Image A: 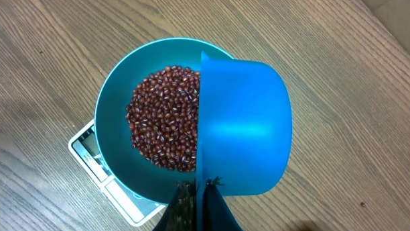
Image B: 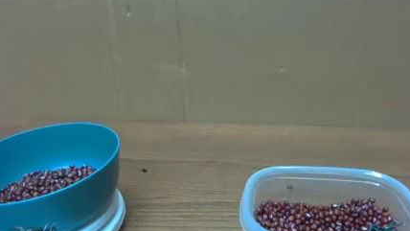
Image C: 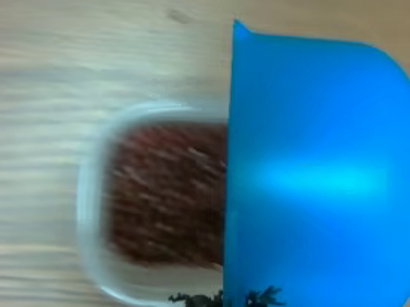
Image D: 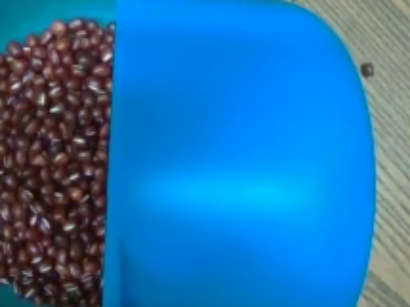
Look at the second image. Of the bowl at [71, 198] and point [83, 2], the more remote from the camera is point [83, 2].
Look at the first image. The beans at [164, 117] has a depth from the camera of 25.6 centimeters.
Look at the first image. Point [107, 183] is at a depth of 29.4 centimeters.
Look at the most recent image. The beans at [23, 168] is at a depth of 25.0 centimeters.
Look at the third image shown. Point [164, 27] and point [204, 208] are 12.8 centimeters apart.
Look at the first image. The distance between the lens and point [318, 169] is 32.2 centimeters.
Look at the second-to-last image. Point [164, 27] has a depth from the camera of 33.4 centimeters.
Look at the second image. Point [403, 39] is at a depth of 52.4 centimeters.
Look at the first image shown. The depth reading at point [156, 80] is 26.0 centimeters.
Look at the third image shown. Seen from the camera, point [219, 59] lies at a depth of 34.1 centimeters.
